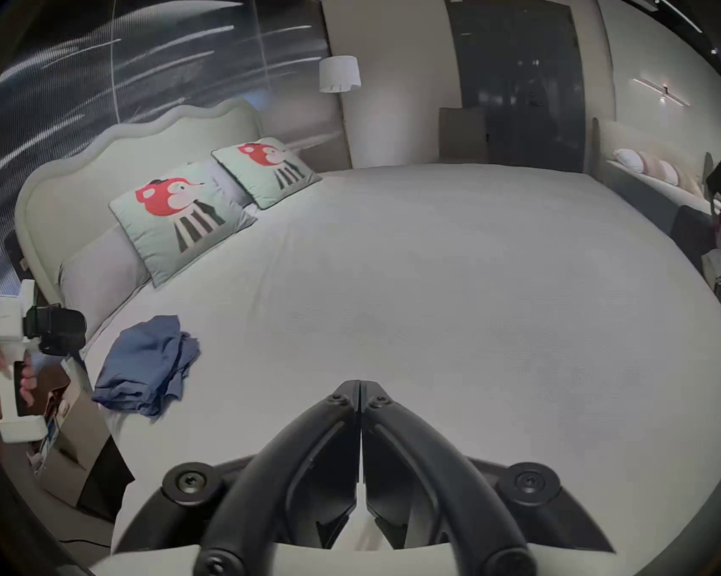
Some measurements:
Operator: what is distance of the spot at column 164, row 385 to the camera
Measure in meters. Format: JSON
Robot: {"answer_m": 0.26}
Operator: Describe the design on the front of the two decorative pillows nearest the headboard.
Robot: a red cartoon animal with dark stripes below
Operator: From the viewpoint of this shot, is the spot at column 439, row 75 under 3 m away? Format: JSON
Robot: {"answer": true}
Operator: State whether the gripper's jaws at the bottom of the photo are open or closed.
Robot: closed
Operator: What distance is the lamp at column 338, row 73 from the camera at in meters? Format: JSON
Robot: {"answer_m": 1.52}
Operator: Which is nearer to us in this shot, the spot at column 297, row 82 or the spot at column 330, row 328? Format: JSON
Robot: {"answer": "spot at column 330, row 328"}
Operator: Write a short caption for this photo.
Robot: Gripper over a bed with blue fabric and cartoon pillows
